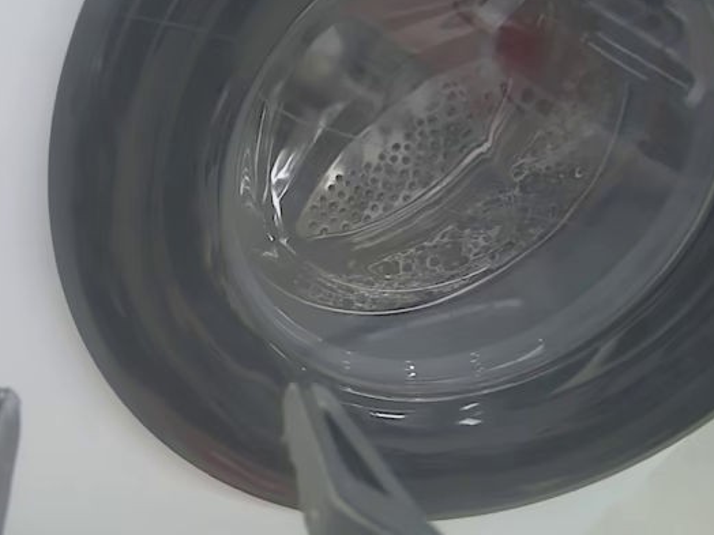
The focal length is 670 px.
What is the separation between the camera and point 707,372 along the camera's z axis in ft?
1.51

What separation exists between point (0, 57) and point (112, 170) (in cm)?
8.6

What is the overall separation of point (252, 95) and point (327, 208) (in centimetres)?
9.4

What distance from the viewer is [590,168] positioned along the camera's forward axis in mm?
471

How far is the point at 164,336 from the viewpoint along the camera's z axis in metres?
0.41

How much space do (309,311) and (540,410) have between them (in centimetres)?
16.5

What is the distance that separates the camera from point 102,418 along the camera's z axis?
1.507 feet

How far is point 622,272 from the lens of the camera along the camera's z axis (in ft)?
1.54

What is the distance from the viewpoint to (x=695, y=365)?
0.46 meters

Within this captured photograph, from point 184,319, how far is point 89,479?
18.7cm

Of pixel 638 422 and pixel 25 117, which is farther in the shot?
pixel 638 422

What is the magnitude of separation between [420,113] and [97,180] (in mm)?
199

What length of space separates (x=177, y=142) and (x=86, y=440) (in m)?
0.24

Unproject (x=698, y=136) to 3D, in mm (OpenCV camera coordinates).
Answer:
(186, -71, 449)

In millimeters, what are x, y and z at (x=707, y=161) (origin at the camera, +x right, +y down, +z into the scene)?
(192, -57, 449)

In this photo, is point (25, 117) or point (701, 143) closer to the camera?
point (25, 117)

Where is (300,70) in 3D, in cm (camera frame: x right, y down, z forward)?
(-3.3, -11.0, 39.6)

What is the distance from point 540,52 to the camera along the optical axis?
0.44 m

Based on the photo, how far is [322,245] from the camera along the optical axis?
1.489 feet

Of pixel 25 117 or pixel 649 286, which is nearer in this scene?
pixel 25 117

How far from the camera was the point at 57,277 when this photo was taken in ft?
1.23
